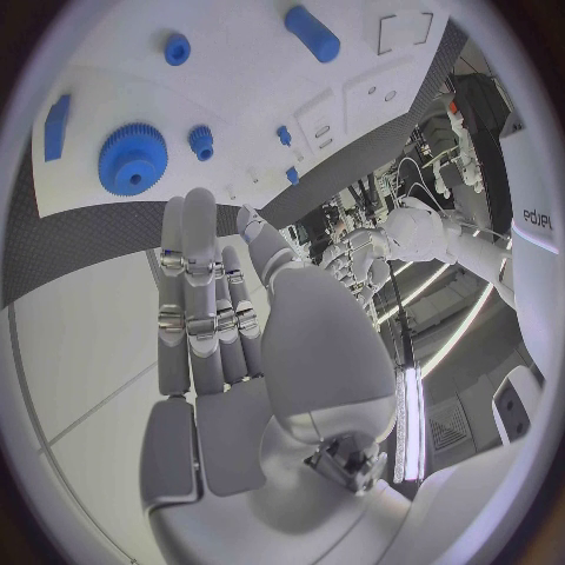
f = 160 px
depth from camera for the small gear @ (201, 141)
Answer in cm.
About 11.0 cm
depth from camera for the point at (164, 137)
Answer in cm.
About 9.4 cm
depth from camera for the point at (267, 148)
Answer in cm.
About 19.3 cm
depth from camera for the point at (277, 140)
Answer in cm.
About 18.5 cm
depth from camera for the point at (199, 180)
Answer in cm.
About 17.9 cm
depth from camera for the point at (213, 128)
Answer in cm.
About 12.0 cm
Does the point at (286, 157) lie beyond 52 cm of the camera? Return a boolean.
False
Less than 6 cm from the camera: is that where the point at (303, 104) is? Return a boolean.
False
